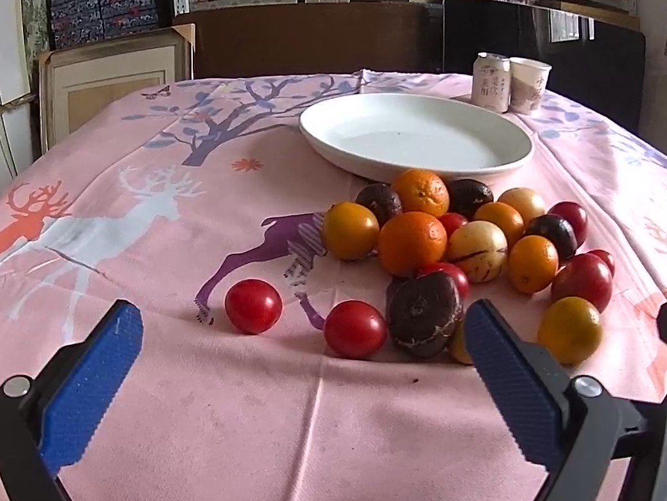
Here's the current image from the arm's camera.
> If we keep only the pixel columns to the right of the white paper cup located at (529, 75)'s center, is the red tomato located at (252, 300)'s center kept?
No
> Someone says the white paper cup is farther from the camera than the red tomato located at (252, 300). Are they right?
Yes
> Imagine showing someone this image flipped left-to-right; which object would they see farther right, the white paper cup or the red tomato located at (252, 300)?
The red tomato
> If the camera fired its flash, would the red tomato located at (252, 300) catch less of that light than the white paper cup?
No
